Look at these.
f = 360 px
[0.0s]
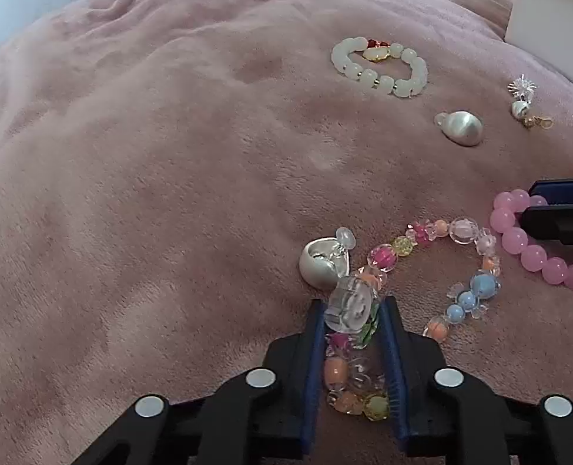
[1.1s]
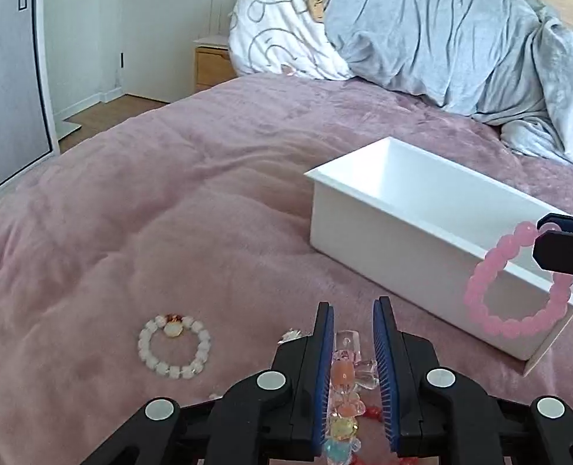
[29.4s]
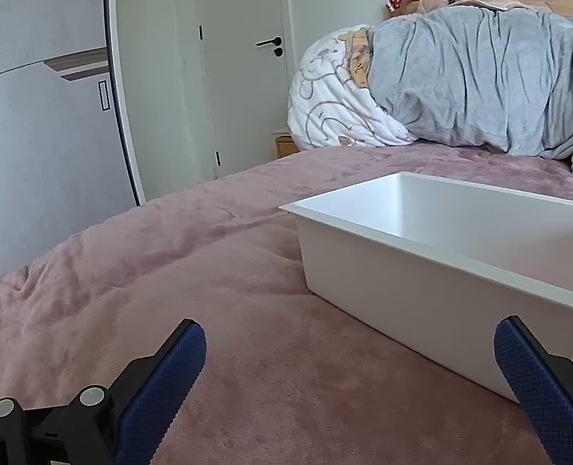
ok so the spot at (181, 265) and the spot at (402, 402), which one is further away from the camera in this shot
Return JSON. {"value": "spot at (181, 265)"}
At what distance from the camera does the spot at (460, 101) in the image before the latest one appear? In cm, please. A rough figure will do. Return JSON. {"value_cm": 84}
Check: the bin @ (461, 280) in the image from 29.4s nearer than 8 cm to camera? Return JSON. {"value": false}
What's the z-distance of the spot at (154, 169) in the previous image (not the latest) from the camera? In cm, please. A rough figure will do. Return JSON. {"value_cm": 46}
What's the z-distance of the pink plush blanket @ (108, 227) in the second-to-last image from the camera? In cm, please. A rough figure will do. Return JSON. {"value_cm": 37}
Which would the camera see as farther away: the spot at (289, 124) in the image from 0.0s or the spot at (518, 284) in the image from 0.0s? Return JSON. {"value": "spot at (289, 124) in the image from 0.0s"}
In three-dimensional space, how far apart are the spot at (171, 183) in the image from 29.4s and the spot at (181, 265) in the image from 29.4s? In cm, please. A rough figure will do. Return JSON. {"value_cm": 218}
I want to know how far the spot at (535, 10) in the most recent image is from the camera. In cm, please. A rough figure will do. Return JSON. {"value_cm": 69}
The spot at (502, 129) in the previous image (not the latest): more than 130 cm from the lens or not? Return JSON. {"value": false}
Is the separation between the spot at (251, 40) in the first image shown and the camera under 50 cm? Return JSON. {"value": true}
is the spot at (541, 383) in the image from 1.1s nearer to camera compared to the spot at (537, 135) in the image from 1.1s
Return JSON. {"value": true}
